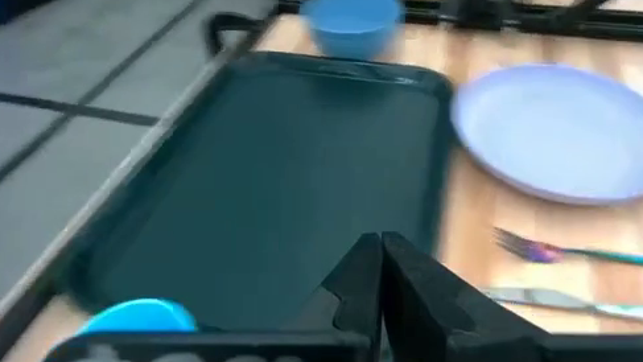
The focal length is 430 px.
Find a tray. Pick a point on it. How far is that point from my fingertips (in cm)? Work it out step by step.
Where the fingertips would meet: pixel (384, 252), depth ≈ 11.0 cm
Tray: pixel (299, 161), depth ≈ 51.8 cm
Forward = object depth - fingertip depth = 51.8 - 11.0 = 40.8 cm
Right of the fingertips ≈ -6.5 cm
Down from the fingertips ≈ -3.8 cm
Straight-line distance = √(forward² + right² + down²) = √(40.8² + (-6.5)² + (-3.8)²) = 41.5 cm
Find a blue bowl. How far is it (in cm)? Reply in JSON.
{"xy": [355, 16], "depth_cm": 72.1}
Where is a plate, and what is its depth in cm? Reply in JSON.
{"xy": [557, 127], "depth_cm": 54.7}
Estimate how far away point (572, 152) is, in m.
0.514
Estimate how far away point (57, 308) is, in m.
0.391
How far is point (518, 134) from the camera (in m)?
0.542
